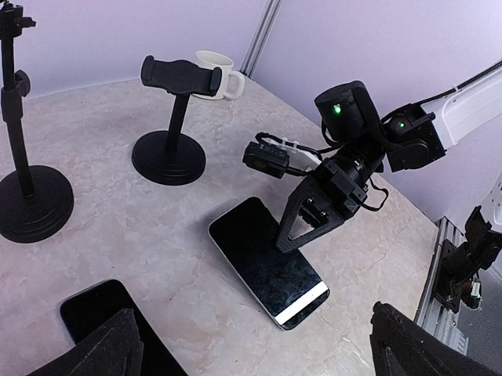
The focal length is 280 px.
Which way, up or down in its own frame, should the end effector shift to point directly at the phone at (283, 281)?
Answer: Down.
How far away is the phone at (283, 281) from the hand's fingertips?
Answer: Roughly 20.7 cm.
